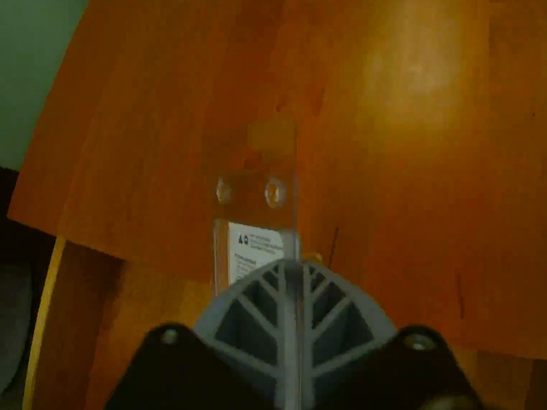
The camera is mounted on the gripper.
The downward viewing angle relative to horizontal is 65°.
